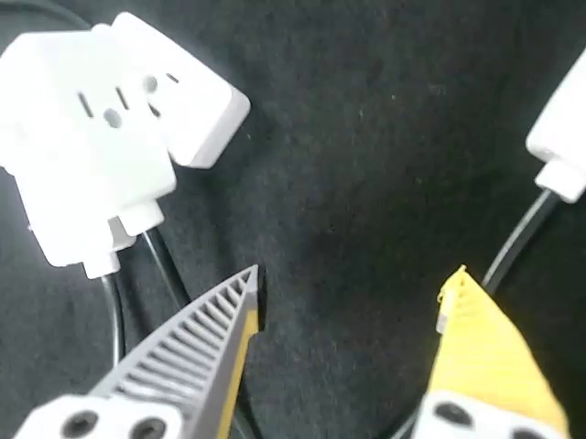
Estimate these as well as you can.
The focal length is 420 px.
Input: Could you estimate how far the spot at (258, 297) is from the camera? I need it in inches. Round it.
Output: Somewhere near 5 inches.
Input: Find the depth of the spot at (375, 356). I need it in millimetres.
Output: Somewhere near 140 millimetres.
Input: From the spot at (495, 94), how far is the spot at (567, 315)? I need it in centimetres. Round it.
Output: approx 7 centimetres
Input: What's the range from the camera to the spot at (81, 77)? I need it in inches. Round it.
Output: That's 5 inches.
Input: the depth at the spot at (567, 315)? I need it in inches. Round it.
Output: I'd estimate 5 inches.
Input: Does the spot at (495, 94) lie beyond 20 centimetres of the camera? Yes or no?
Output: No.
